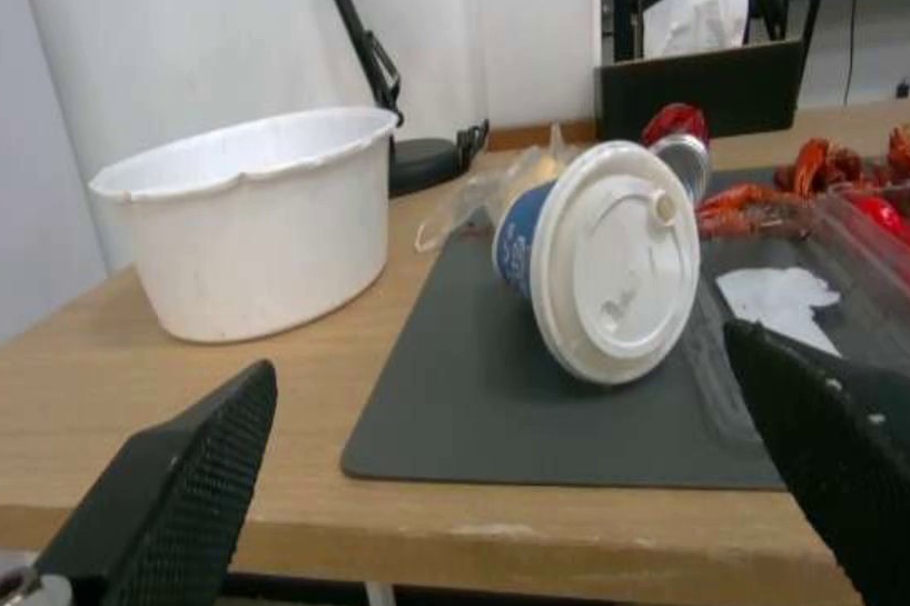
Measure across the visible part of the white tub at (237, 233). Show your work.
True size ≈ 18.3 cm
Edges: (136, 262), (386, 191)
Size in pixels = √((386 − 136)² + (262 − 191)²) = 260 px
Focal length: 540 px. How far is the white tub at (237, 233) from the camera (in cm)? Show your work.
Depth = focal length × true size / size in pixels = 540 × 18.3 / 260 = 38.0 cm
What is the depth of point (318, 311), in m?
0.400
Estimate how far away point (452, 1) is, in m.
0.770
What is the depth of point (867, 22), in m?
2.344
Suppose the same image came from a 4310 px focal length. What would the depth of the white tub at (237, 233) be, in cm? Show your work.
Depth = focal length × true size / size in pixels = 4310 × 18.3 / 260 = 303.4 cm
